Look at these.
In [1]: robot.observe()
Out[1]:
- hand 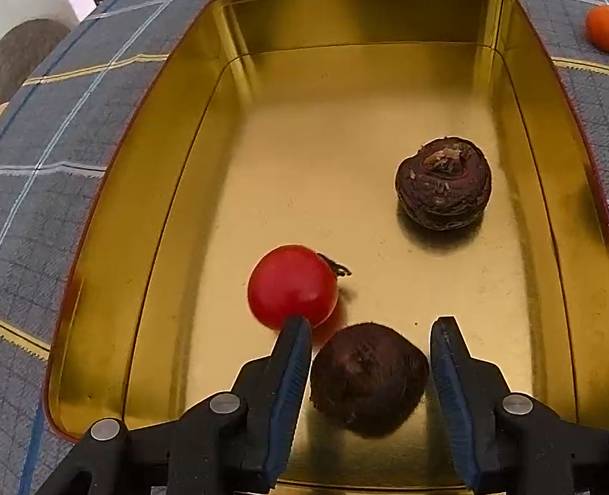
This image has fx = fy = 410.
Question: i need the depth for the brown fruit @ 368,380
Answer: About 11.3 cm

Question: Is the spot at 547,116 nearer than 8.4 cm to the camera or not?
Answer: No

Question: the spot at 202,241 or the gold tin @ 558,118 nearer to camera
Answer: The gold tin @ 558,118

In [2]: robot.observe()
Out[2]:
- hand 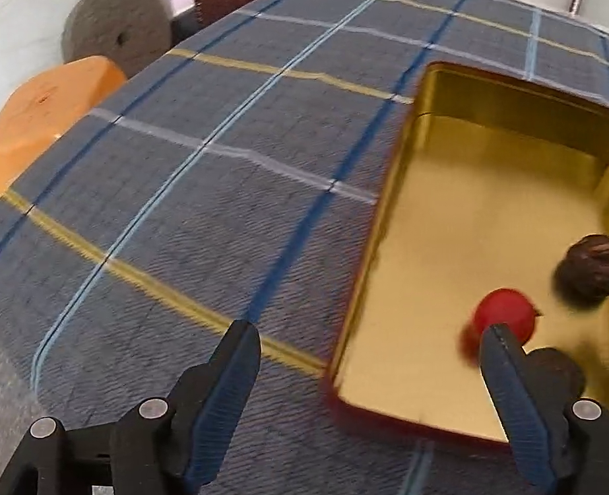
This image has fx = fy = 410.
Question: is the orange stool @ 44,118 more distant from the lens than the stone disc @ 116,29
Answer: No

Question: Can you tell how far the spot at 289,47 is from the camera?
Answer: About 36.1 cm

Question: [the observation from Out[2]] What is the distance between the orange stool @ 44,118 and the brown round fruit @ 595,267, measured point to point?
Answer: About 82.2 cm

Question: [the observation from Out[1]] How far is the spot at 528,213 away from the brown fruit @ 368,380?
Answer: About 10.1 cm

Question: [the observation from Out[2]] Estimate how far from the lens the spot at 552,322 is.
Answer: About 18.5 cm

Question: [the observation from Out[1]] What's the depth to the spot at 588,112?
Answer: About 17.2 cm

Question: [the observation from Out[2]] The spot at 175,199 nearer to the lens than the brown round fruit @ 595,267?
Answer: No

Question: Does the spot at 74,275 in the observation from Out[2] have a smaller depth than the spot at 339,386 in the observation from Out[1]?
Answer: No

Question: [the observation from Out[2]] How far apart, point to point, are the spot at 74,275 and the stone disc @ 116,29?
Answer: About 140.1 cm

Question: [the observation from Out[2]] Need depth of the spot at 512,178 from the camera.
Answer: About 24.4 cm

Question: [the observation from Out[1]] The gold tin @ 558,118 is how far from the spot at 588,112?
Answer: About 7.7 cm

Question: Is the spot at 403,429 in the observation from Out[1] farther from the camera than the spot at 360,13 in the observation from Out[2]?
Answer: No

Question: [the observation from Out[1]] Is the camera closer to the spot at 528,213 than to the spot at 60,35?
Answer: Yes

